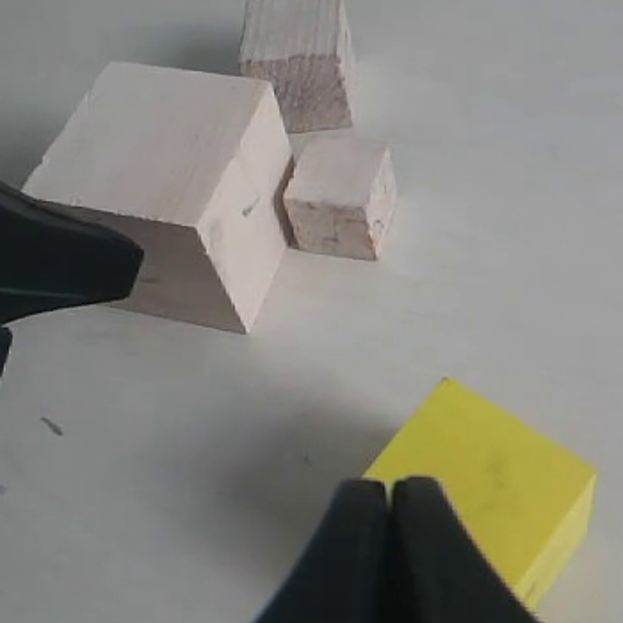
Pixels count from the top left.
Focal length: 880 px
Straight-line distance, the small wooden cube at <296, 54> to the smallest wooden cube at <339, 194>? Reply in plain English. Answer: Straight-line distance, the small wooden cube at <296, 54> to the smallest wooden cube at <339, 194>: 8.3 cm.
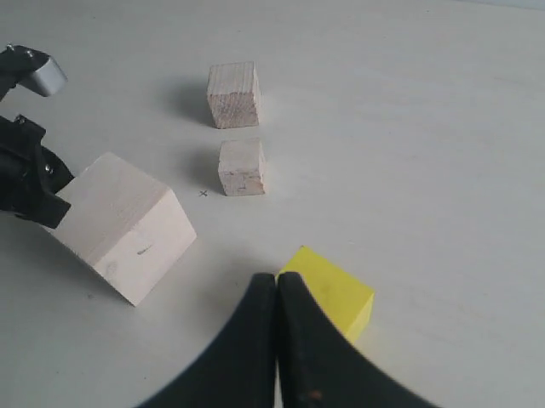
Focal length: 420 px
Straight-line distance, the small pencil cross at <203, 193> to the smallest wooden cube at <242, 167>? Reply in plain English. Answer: Straight-line distance, the small pencil cross at <203, 193> to the smallest wooden cube at <242, 167>: 6.0 cm.
